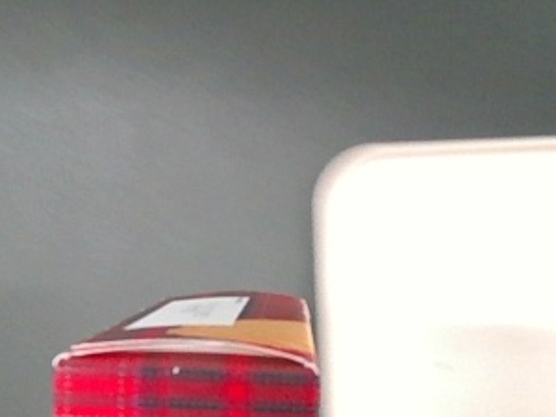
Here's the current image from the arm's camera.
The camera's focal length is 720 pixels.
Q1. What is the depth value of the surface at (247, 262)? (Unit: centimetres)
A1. 42.7 cm

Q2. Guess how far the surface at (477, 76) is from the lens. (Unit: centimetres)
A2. 42.2 cm

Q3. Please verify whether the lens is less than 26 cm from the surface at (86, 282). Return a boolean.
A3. false

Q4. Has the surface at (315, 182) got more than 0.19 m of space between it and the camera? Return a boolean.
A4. true

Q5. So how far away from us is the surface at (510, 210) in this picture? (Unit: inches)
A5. 16.5 in

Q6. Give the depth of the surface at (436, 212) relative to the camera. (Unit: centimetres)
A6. 42.0 cm

